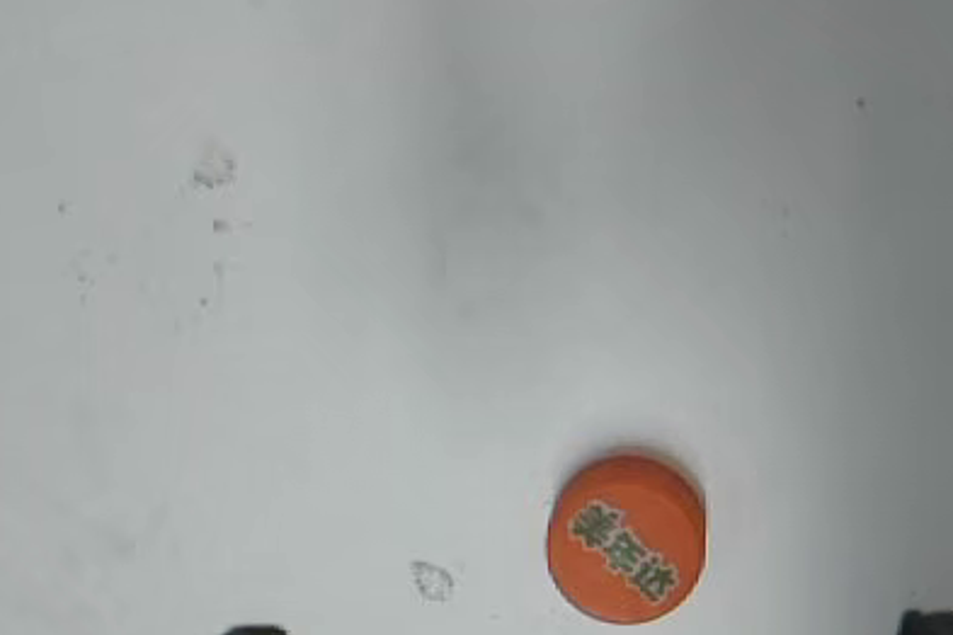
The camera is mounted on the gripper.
> Give me the width of the orange cap, please. (Unit: centimetres) A rough figure will do.
3cm
> Compute the depth of the orange cap in camera coordinates. (Unit: centimetres) A rough figure will do.
21cm
